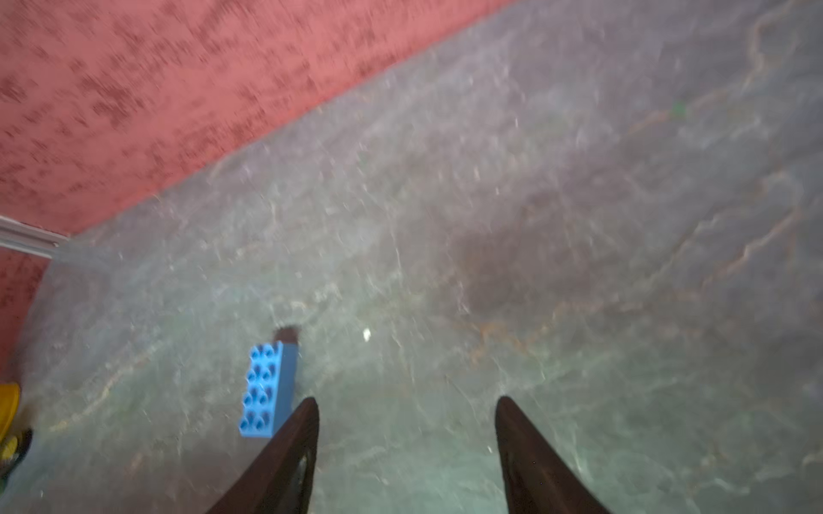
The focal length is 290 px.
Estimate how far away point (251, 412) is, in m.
0.229
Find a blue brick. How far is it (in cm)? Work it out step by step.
Pixel: (272, 370)
Opposite edges: (247, 386), (293, 393)
Apparent size = √((293 − 247)² + (393 − 386)²) = 47 px
Actual size ≈ 3.8 cm
Depth = focal length × actual size / apparent size = 290 × 3.8 / 47 = 23.4 cm
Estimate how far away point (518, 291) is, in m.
0.199
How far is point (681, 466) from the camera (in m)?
0.142
